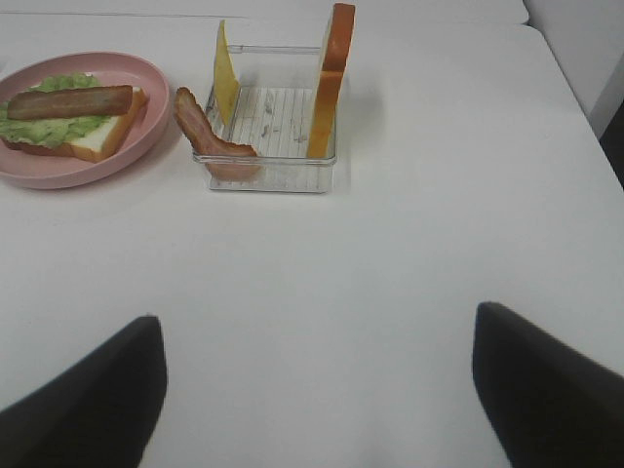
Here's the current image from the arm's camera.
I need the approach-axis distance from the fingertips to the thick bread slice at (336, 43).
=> 34.8 centimetres
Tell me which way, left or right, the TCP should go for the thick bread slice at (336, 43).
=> right
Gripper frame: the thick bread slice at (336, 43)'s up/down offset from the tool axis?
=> up by 6.1 centimetres
